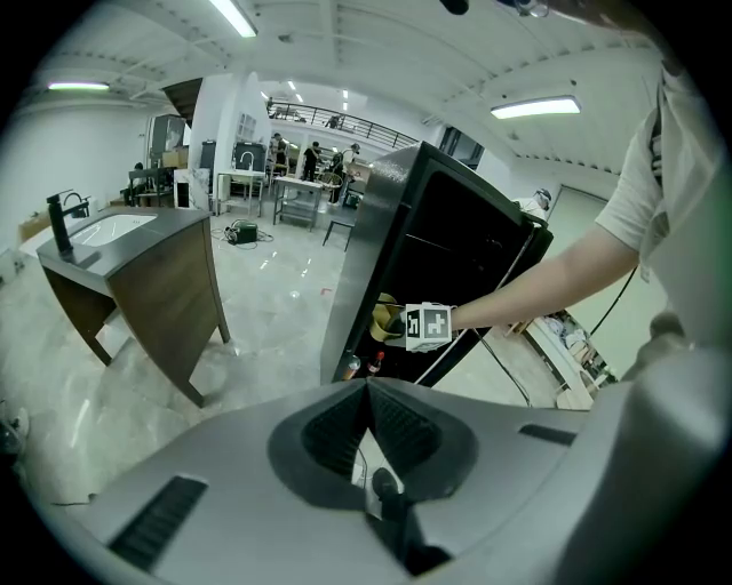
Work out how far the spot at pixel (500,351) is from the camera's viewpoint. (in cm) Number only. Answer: 173.4
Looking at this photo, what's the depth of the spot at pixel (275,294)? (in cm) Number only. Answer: 141.6
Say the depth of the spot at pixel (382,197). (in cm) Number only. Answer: 36.3
